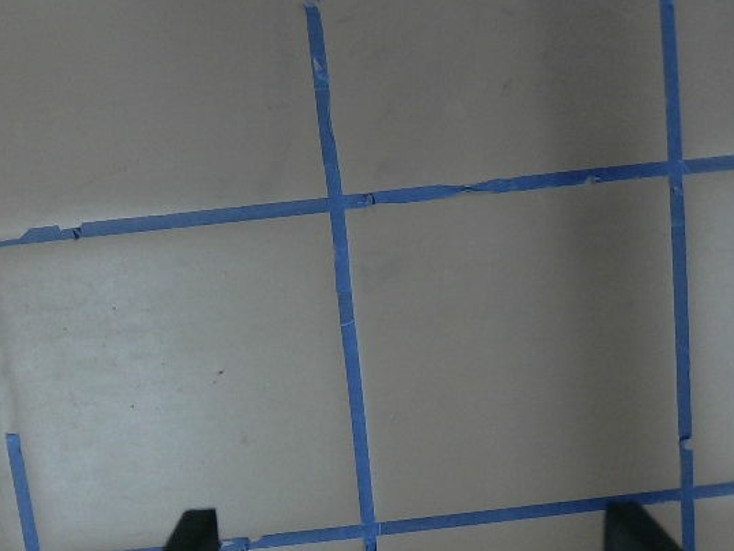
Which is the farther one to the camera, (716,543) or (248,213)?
(716,543)

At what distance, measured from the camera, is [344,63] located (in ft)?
1.42

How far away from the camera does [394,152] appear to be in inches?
17.34

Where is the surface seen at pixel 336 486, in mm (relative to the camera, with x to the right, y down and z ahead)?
(-23, 155, 462)

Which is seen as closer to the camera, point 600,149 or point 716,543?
point 600,149

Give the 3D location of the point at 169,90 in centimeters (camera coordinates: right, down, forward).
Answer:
(-13.3, -12.5, 43.1)

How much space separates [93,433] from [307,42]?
31.3 centimetres

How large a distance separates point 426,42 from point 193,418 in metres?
0.31

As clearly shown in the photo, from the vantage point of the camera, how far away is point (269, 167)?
438mm

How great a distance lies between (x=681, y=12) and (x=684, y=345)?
232 millimetres

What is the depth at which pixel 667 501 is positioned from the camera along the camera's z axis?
0.47 meters

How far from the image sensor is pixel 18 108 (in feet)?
1.41

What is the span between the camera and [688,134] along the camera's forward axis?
446 millimetres

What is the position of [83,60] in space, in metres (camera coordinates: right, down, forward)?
(-0.190, -0.144, 0.427)

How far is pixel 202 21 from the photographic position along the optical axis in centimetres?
42.7

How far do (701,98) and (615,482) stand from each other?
0.923 ft

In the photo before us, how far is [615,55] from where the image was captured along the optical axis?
43.9cm

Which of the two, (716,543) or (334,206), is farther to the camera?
(716,543)

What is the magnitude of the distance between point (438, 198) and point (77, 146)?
250mm

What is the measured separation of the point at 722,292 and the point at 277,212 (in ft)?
1.06

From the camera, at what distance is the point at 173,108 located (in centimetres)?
43.2
